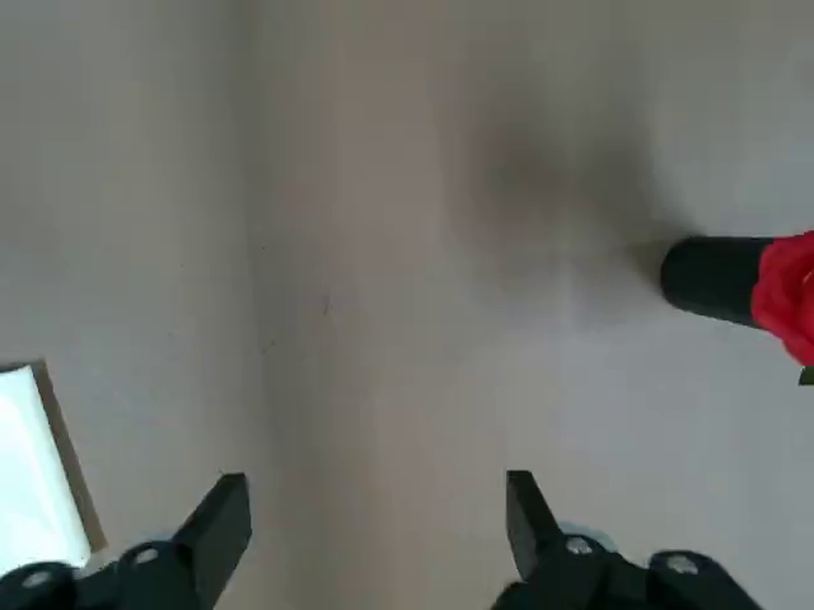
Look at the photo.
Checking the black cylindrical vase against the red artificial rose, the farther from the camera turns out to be the black cylindrical vase.
